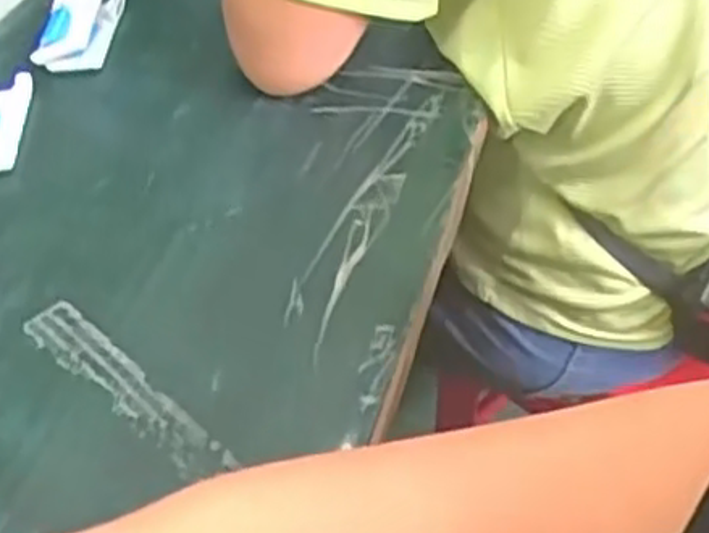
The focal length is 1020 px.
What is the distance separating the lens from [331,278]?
565 millimetres

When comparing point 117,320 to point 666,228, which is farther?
point 666,228

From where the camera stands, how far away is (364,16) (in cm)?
63.5

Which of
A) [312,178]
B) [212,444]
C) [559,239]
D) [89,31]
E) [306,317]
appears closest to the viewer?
[212,444]

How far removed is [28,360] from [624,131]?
38.3 cm

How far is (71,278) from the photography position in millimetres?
582

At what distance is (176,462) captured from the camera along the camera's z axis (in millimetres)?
478

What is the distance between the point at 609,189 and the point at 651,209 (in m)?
0.031

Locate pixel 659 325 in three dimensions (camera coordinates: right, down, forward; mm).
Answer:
(221, 43, 746)

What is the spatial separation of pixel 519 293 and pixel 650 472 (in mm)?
395

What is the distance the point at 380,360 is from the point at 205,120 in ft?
0.853

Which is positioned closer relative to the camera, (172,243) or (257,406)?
(257,406)

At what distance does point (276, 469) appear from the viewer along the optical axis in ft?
1.341

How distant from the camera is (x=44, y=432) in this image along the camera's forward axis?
505 millimetres

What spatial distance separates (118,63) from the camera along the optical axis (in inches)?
30.56

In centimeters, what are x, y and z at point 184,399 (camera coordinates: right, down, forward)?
(-8.5, 6.7, 50.9)

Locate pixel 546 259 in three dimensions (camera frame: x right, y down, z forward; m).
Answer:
(0.137, -0.005, 0.734)

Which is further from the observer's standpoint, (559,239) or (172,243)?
(559,239)

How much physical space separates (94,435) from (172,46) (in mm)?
389

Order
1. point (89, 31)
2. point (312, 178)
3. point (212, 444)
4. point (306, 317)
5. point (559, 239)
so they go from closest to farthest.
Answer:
point (212, 444)
point (306, 317)
point (312, 178)
point (559, 239)
point (89, 31)

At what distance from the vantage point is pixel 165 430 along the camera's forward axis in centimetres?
49.5

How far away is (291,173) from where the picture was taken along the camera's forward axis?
644 millimetres

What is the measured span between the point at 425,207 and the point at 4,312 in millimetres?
249
